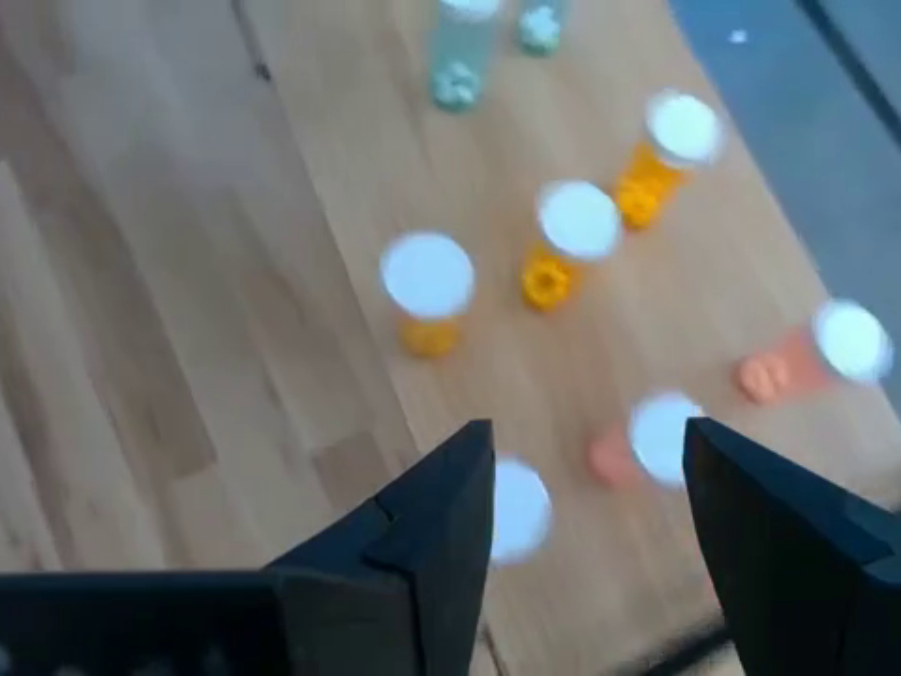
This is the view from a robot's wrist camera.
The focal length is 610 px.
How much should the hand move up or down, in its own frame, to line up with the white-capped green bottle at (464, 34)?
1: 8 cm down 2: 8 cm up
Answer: 2
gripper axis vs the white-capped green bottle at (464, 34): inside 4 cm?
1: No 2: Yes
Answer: 1
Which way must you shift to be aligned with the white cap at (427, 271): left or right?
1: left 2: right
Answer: 1
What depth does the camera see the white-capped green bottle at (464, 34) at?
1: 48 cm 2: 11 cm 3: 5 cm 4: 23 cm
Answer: 4
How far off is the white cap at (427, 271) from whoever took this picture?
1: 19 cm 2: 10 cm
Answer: 1
